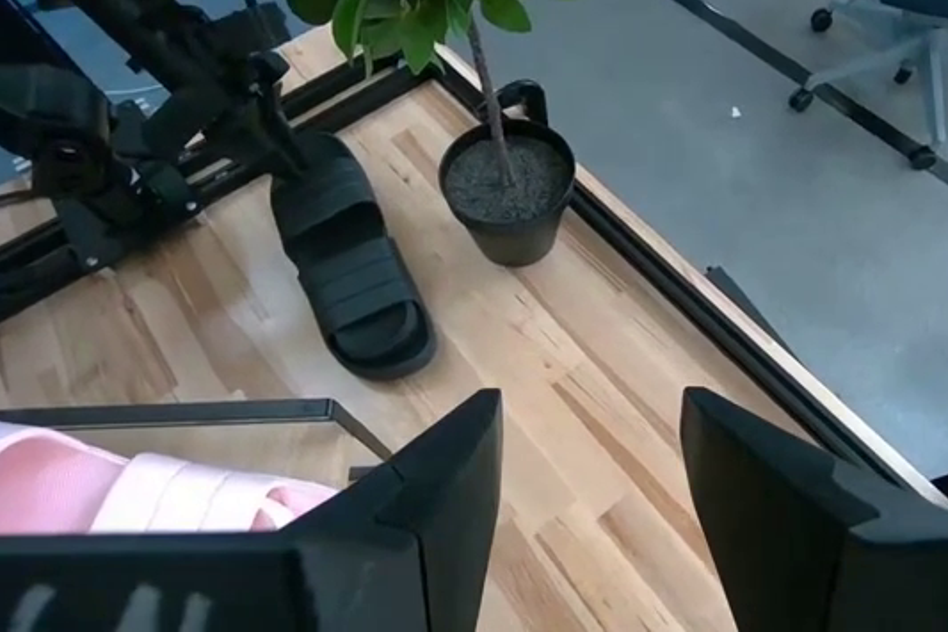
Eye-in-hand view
1. If the photo were cut along a vertical line running between the black slide at column 358, row 283 and the pink slide at column 48, row 486, which piece would hold the pink slide at column 48, row 486, the right or left one?
a: left
b: right
a: left
2. Which would a tape measure from the camera show a smaller reading for, the pink slide at column 48, row 486 or the black slide at column 358, row 283?
a: the black slide
b: the pink slide
b: the pink slide
3. Suppose the robot is aiming for the pink slide at column 48, row 486 but is positioned above the black slide at column 358, row 283 by mistake. To fix this, should it move left or right?
a: right
b: left
b: left
